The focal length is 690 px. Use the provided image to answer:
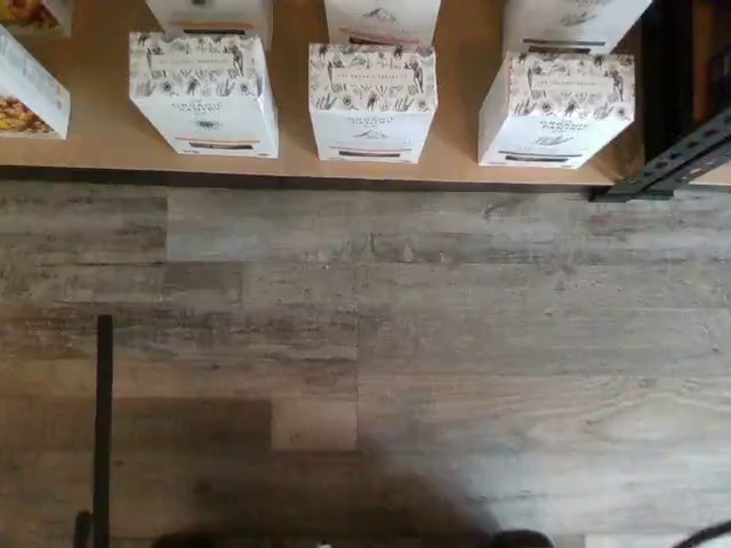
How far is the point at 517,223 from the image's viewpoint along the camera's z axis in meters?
0.906

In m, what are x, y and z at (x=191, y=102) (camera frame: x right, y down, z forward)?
(-0.176, -0.176, 0.663)

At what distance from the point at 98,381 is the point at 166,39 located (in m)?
0.440

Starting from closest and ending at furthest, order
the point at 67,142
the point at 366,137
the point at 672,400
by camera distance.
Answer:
1. the point at 366,137
2. the point at 67,142
3. the point at 672,400

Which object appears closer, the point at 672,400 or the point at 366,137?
the point at 366,137

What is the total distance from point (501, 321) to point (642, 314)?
18.3 cm

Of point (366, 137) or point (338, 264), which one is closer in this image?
point (366, 137)

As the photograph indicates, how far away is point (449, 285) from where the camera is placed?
0.893 metres

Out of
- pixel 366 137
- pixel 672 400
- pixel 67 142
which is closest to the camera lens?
pixel 366 137

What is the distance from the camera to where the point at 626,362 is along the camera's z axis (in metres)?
0.892

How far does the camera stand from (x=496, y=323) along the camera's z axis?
2.918ft

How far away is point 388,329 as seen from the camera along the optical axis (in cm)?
88.4

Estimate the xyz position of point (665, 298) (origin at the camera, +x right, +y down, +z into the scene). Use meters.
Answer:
(0.377, 0.016, 0.902)

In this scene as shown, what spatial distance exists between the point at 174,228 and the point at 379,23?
0.366 m

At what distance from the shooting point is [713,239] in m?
0.912

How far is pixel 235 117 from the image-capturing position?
69.8cm

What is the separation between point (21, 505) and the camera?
858mm

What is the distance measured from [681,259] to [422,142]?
402 mm

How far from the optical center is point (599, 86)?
65.7 cm

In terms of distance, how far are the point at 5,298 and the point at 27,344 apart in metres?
0.065

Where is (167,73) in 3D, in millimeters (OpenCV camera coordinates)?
(-196, -200, 653)

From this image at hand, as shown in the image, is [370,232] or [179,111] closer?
[179,111]

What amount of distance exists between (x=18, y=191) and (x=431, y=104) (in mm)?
563
